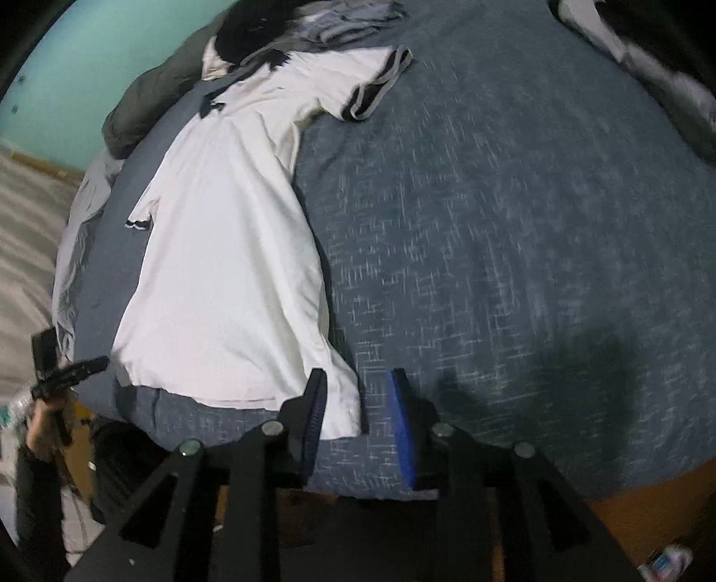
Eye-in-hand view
How far away from the viewer does the spot at pixel (433, 470) sit?
Roughly 6.4 cm
Who's farther from the camera here, the spot at pixel (160, 444) or the spot at pixel (573, 375)?
The spot at pixel (160, 444)
What margin of depth does the spot at pixel (196, 249) have over the spot at pixel (388, 481)?
Roughly 15.3 cm
closer one? the spot at pixel (422, 342) / the spot at pixel (198, 188)
The spot at pixel (422, 342)
